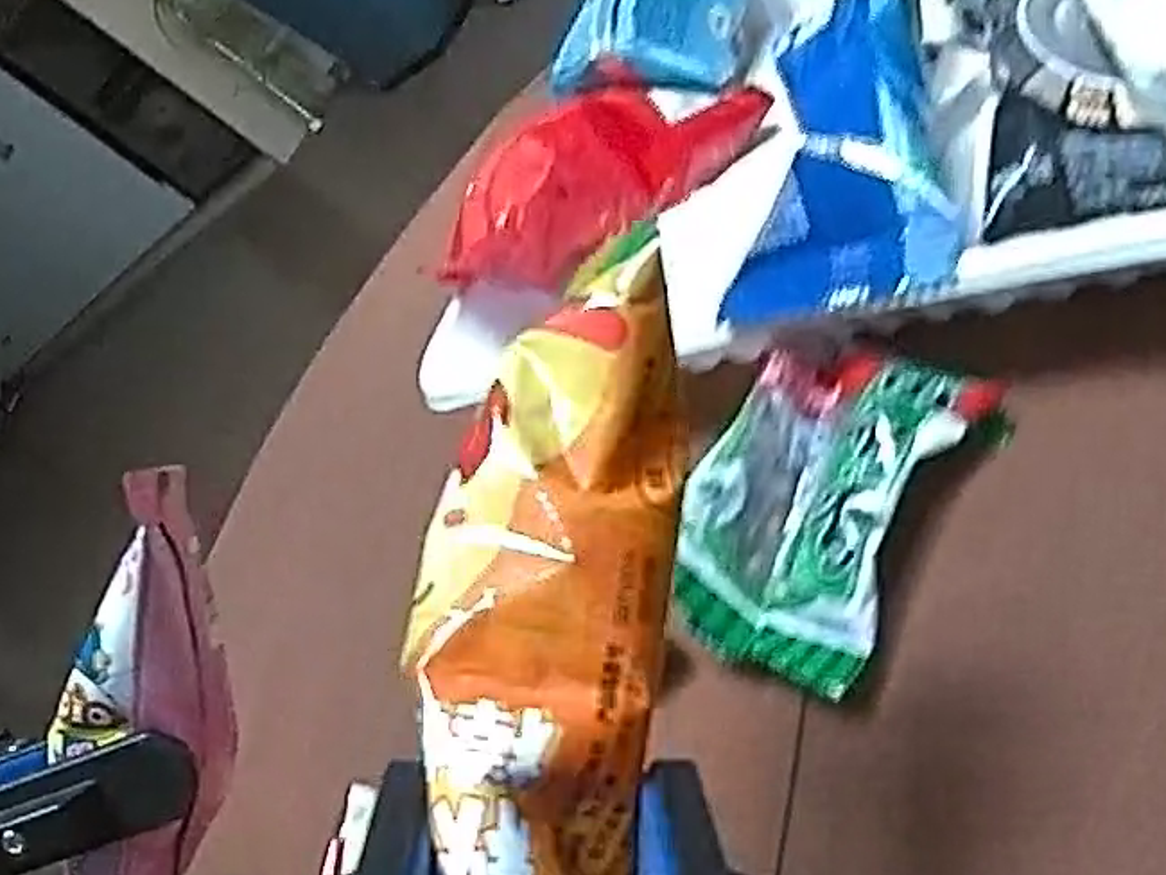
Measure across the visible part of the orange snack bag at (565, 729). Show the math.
Real span ≈ 2.2 cm
Endpoints: (420, 712), (646, 739)
Apparent span = √((646 − 420)² + (739 − 712)²) = 228 px
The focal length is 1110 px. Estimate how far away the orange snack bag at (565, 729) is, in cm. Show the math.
Depth = focal length × real span ÷ apparent span = 1110 × 2.2 ÷ 228 = 10.7 cm
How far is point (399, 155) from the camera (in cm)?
227.8
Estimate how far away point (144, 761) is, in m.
0.184
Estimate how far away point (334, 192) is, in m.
2.477
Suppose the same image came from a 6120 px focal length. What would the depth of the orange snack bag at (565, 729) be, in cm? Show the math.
Depth = focal length × real span ÷ apparent span = 6120 × 2.2 ÷ 228 = 59.1 cm
